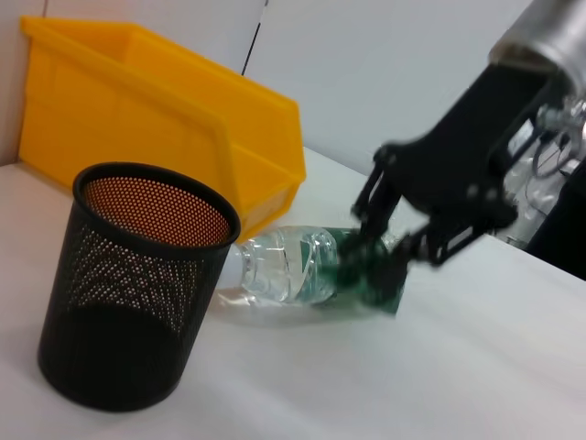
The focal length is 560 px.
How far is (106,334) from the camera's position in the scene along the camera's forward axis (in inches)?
10.66

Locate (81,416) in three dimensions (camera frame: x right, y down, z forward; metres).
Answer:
(-0.102, 0.096, 0.278)

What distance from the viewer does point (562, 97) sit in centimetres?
34.4

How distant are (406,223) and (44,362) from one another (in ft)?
1.646

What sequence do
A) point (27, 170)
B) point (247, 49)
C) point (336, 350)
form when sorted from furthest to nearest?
1. point (247, 49)
2. point (27, 170)
3. point (336, 350)

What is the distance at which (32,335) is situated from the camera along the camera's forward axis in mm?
313

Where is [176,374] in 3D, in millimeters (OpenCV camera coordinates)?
(-60, 83, 304)

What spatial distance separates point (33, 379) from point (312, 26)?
2.077 ft

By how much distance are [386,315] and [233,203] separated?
172mm

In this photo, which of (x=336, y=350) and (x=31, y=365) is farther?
(x=336, y=350)

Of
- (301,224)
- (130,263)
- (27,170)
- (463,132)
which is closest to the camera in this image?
(130,263)

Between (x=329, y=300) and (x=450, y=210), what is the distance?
130 millimetres

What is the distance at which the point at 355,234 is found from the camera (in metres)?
0.432

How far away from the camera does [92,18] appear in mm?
483

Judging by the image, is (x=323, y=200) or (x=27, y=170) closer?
(x=27, y=170)

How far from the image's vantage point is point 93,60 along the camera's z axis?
0.407 meters

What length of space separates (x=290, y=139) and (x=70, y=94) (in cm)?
18.9

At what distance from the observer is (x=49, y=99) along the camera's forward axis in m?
0.437

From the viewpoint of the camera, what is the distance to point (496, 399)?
0.425 m

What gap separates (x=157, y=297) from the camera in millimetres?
266

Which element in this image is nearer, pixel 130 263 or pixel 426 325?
pixel 130 263

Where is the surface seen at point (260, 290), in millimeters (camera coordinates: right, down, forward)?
(-19, 49, 402)

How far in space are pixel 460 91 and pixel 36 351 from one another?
64.2 centimetres
